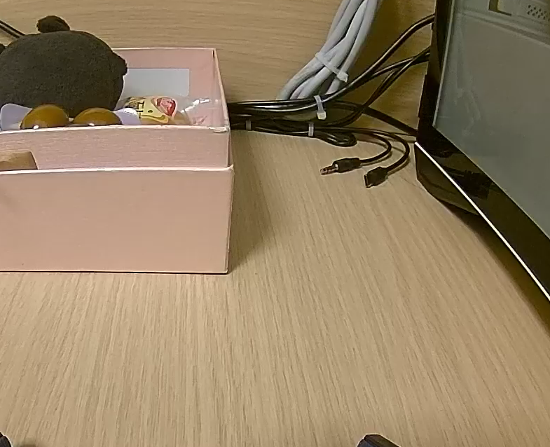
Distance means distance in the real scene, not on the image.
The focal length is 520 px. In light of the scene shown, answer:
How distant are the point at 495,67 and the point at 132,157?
21.7 cm

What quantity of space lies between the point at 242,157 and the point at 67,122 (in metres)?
0.15

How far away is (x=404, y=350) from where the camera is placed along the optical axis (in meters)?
0.20

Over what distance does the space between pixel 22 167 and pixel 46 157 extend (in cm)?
1.1

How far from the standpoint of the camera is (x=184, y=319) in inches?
7.90

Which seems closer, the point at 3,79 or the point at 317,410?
the point at 317,410

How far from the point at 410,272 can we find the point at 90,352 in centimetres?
15.6

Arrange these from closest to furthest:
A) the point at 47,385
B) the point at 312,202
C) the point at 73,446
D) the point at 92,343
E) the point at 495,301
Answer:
the point at 73,446 < the point at 47,385 < the point at 92,343 < the point at 495,301 < the point at 312,202

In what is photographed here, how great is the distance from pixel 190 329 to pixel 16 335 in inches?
2.68

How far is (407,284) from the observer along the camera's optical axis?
0.24 meters

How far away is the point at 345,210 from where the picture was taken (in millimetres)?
306

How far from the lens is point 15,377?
0.16m

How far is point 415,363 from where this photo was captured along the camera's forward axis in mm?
194

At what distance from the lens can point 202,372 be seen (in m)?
0.18

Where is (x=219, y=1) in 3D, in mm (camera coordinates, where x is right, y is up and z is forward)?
(-37, 175, 385)

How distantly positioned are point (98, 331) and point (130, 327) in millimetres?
13

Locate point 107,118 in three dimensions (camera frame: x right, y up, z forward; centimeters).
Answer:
(-8.2, 5.5, 25.2)

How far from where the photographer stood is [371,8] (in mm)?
360

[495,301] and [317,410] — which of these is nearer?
[317,410]

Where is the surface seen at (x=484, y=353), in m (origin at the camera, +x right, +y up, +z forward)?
(0.090, -0.051, 0.204)

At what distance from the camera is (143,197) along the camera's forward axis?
204mm

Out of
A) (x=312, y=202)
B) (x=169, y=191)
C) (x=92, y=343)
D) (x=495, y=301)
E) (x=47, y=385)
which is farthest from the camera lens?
(x=312, y=202)

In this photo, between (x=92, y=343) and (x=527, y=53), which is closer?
(x=92, y=343)
